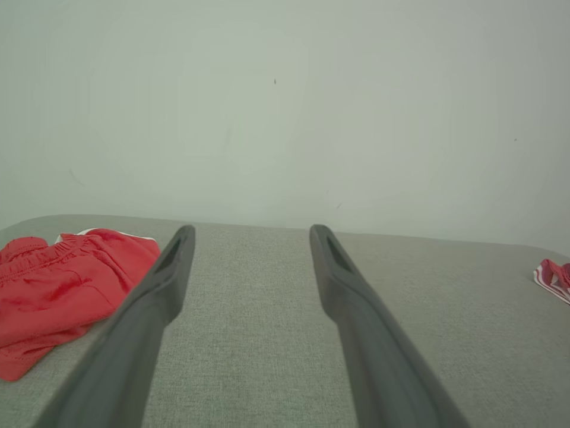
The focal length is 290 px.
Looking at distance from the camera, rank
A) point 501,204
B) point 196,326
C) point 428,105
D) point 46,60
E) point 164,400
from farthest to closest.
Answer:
point 501,204
point 428,105
point 46,60
point 196,326
point 164,400

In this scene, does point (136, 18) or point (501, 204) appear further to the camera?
point (501, 204)

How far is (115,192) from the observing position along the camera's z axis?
0.583 metres

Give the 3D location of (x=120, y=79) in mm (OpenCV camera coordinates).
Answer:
(-314, -259, 516)

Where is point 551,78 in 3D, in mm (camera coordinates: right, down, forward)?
(574, -293, 664)

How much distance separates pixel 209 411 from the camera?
0.635 ft

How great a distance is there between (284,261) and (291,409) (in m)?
0.198

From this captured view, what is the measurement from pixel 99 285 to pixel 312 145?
0.494m

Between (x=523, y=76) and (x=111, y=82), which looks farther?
(x=523, y=76)

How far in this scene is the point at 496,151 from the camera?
70.4 cm

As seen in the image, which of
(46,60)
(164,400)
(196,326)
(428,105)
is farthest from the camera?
(428,105)

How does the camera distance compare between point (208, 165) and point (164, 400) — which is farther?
point (208, 165)

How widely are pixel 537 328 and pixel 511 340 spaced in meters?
0.056

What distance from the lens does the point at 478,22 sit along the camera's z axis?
594 millimetres

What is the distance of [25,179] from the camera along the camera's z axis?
539 millimetres

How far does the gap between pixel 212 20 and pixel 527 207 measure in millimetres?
854

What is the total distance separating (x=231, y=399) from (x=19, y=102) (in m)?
0.666

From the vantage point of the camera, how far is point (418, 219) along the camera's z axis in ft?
2.407

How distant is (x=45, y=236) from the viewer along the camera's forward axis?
1.206 feet

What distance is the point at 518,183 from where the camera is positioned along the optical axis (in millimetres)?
744

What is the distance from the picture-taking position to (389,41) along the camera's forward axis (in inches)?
22.84

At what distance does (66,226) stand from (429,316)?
518 millimetres

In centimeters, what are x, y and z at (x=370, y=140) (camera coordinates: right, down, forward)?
(18.2, -15.7, 64.5)
